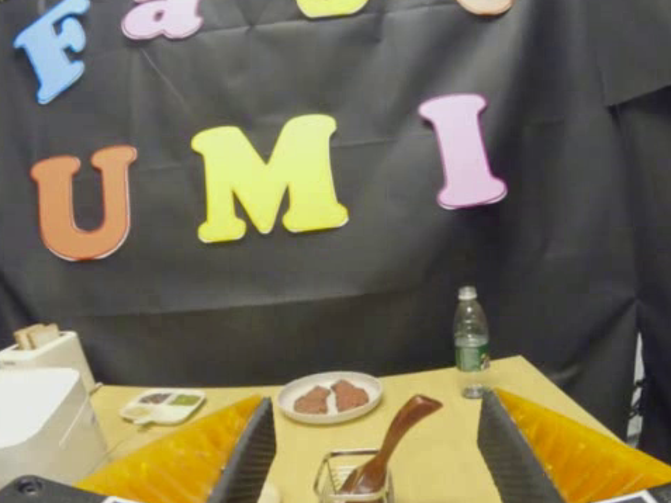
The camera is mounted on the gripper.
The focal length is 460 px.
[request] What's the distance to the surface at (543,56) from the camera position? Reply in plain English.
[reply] Its depth is about 0.98 meters.
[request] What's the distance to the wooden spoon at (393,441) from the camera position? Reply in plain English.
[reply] Its depth is about 0.42 meters.
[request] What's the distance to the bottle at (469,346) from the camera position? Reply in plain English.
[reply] Its depth is about 0.73 meters.
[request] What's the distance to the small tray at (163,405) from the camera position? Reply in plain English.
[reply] Its depth is about 0.82 meters.
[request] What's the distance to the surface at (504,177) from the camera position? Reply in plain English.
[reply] Its depth is about 1.01 meters.
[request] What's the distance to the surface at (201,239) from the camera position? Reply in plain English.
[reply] Its depth is about 1.03 meters.
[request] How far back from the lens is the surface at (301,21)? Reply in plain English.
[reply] 1.03 meters or so.
